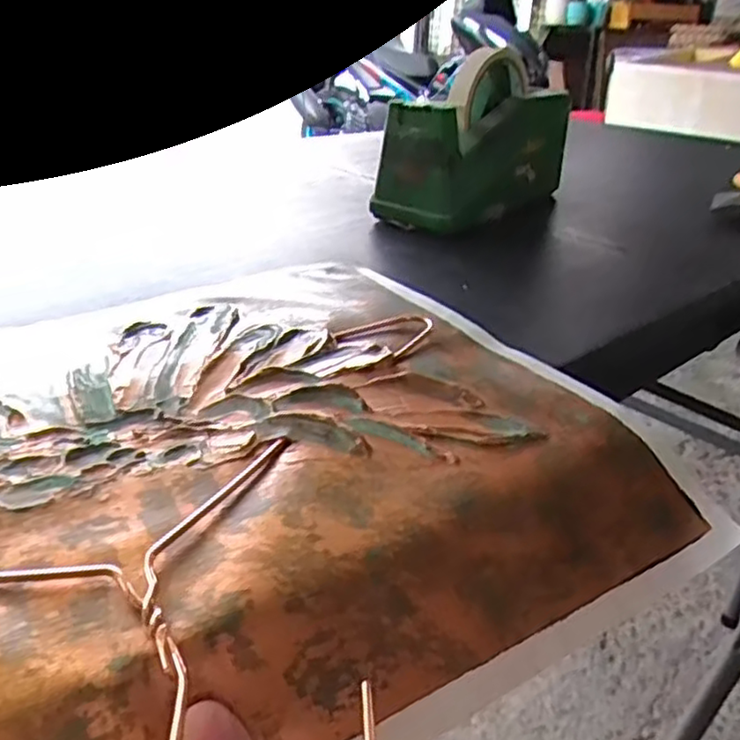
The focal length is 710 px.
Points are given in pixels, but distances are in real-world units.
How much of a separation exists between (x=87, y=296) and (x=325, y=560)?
0.275 m

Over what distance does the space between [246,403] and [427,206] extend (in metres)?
0.297

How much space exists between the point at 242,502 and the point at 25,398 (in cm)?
11.7

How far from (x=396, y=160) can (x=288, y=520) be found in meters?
0.379

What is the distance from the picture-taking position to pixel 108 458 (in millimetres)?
263

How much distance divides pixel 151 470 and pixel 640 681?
3.365 feet

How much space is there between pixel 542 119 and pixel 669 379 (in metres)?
1.608

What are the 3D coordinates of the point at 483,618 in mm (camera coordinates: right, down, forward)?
(37, 81, 230)

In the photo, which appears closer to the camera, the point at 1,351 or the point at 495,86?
the point at 1,351

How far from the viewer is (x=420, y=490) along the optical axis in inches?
9.93

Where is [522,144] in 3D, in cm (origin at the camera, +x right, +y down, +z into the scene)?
(12.7, -18.8, 58.8)

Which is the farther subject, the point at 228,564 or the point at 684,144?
the point at 684,144

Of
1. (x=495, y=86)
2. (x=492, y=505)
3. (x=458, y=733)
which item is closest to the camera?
(x=492, y=505)

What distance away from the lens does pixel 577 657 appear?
108.5 cm

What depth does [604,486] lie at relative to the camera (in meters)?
0.270

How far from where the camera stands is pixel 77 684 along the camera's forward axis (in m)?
0.182

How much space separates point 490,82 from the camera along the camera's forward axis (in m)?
0.578

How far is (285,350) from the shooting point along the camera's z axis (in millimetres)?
335

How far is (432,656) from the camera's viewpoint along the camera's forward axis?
0.721 ft

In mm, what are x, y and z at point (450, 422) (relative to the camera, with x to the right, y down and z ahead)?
(33, 21, 287)

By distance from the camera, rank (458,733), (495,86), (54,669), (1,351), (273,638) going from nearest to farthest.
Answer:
(54,669), (273,638), (1,351), (495,86), (458,733)

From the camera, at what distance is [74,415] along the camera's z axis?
0.935ft

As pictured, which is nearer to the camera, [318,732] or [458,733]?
[318,732]
